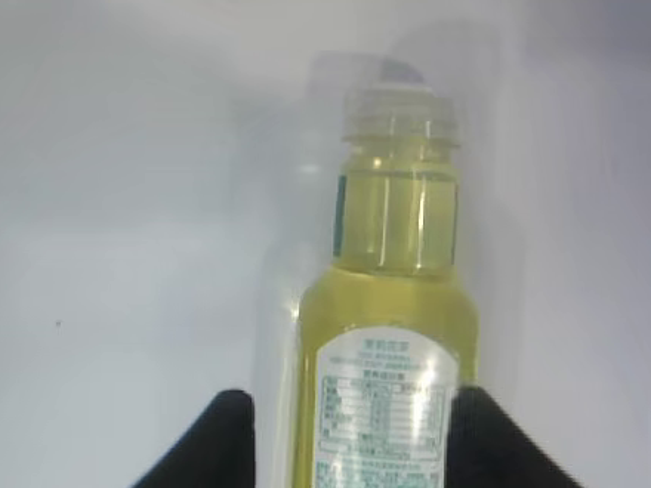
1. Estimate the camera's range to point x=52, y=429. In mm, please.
295 mm
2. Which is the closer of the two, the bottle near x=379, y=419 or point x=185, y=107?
The bottle near x=379, y=419
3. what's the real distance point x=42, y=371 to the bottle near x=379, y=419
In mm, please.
148 mm
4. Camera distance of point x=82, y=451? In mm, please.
295 mm
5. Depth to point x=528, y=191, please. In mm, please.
273 mm
